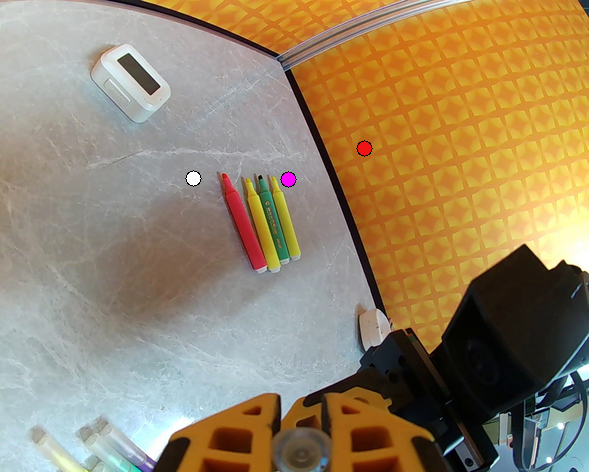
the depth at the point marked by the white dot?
312mm
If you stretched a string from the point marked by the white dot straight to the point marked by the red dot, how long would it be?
493mm
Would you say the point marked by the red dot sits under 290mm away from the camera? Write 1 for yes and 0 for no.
0
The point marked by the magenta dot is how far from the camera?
493mm
